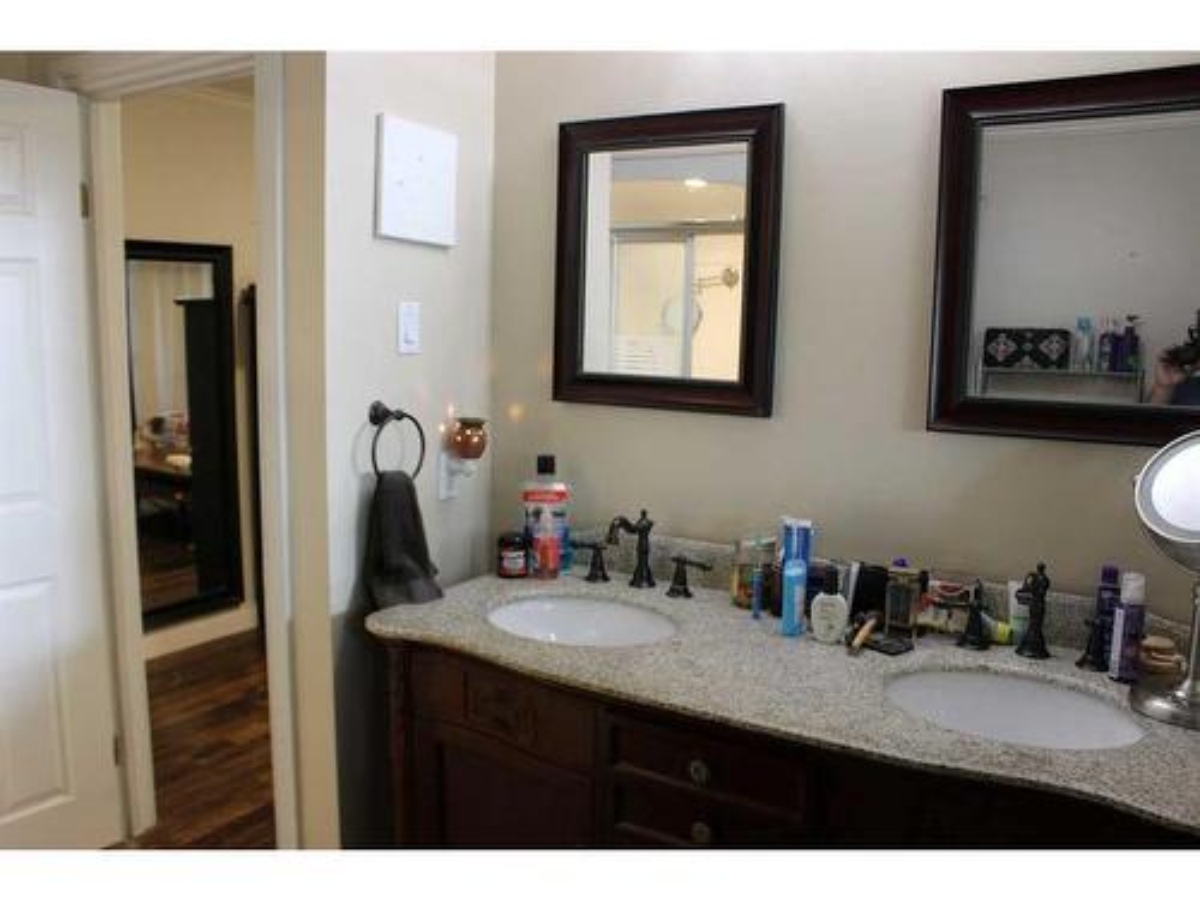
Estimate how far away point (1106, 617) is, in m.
1.499
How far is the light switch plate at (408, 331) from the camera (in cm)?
192.1
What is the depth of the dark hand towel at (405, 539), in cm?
183.6
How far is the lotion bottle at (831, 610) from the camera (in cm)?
161.4
